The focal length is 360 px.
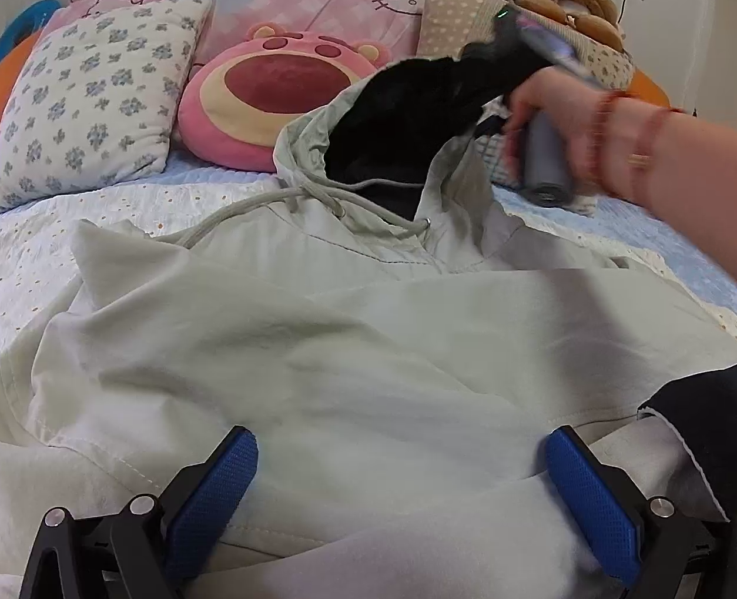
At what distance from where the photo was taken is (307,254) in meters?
0.20

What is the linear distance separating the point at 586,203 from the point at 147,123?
732 millimetres

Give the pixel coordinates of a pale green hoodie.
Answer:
(372, 360)

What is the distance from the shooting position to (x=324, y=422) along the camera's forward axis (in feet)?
0.38

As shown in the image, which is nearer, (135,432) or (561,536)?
(561,536)

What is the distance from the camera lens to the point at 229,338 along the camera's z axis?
4.88 inches

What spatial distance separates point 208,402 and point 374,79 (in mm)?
363

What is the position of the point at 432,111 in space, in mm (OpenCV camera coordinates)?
(68, -215, 368)

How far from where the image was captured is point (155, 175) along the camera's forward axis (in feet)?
1.45

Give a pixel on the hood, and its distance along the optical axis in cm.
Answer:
(384, 125), 37.8 cm

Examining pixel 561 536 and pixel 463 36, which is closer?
pixel 561 536

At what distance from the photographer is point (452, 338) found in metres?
0.15

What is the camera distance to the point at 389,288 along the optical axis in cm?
16.8

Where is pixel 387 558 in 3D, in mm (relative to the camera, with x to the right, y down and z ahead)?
(4, 69, 79)

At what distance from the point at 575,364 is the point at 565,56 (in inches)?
8.29

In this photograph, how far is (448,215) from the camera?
30.3cm

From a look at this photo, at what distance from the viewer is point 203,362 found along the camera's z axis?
119 millimetres

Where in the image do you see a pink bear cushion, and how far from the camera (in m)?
(278, 95), 0.415 m

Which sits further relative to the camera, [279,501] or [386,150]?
[386,150]

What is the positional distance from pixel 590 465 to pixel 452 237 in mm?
212
